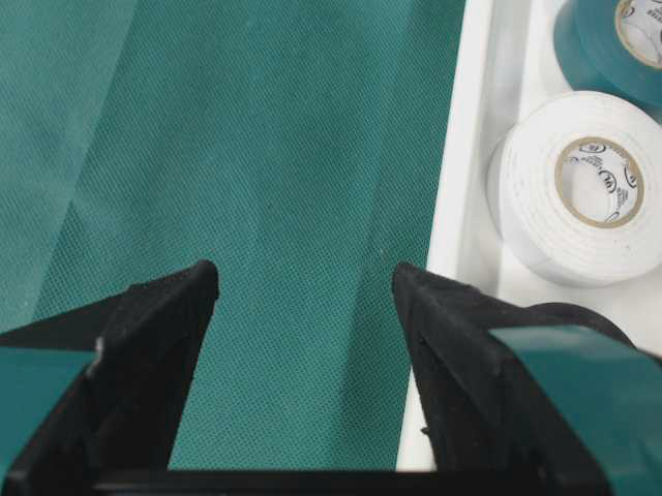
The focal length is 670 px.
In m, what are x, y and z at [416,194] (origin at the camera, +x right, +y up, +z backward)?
(0.035, 0.025, -0.266)

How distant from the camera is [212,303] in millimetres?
156

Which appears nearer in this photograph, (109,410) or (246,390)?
(109,410)

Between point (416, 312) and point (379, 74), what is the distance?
0.162 metres

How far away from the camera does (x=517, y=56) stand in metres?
0.287

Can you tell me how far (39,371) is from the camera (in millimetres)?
85

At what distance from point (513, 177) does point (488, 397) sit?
17.1 centimetres

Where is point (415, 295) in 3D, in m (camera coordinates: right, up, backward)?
(0.018, -0.008, -0.137)

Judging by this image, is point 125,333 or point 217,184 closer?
point 125,333

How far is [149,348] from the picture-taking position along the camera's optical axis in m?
0.112

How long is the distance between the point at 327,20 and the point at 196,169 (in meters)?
0.085

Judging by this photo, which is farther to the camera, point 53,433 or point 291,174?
point 291,174

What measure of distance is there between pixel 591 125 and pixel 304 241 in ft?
0.396

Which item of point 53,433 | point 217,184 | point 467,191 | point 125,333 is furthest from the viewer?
point 217,184

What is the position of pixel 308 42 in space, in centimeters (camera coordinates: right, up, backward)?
(-0.7, 8.8, -27.4)

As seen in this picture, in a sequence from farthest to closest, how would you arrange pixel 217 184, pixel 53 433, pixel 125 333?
pixel 217 184
pixel 125 333
pixel 53 433

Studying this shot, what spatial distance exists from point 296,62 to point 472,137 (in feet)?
0.273

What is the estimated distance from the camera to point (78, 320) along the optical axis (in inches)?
4.17

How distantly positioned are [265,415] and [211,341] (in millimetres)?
32

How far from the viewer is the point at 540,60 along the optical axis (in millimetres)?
289

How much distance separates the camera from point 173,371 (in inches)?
5.12

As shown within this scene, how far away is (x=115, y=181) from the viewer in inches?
9.69

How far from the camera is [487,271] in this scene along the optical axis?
0.858 feet
